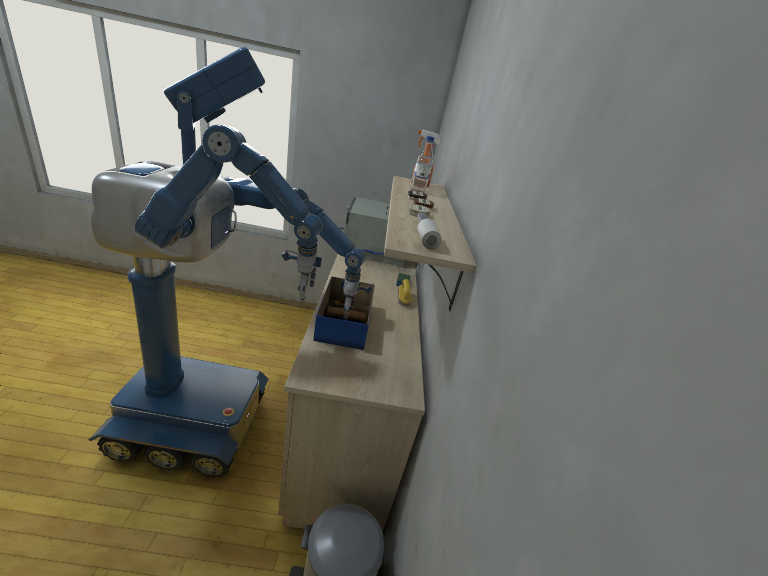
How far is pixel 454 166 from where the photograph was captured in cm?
152.1

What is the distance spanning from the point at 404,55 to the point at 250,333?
79.41 inches

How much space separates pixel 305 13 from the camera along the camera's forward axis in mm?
2017

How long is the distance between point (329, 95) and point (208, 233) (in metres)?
1.42

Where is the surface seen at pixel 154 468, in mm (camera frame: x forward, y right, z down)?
(1621, -1027, 808)

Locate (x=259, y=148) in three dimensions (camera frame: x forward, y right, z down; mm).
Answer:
(2427, -834, -935)

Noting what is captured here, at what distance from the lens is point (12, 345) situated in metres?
2.06

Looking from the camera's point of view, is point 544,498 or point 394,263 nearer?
point 544,498

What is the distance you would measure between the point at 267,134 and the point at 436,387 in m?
2.05

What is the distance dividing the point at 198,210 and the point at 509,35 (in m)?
1.07

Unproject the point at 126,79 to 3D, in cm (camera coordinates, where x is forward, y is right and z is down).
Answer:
(226.8, -161.3, -130.6)

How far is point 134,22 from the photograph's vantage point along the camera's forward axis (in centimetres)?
210.0

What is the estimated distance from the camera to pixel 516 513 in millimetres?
512

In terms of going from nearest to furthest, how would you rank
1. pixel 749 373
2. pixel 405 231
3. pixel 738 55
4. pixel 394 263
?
pixel 749 373
pixel 738 55
pixel 405 231
pixel 394 263

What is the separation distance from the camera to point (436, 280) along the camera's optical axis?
1.44m

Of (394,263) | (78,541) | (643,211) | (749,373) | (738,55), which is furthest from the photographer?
(394,263)

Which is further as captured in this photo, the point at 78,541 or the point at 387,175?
the point at 387,175

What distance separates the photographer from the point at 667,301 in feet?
1.07

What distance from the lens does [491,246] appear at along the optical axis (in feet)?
2.77

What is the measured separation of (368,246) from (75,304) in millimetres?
2091

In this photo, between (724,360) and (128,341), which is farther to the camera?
(128,341)

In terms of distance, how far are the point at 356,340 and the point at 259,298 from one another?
5.971ft

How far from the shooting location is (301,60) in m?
2.12
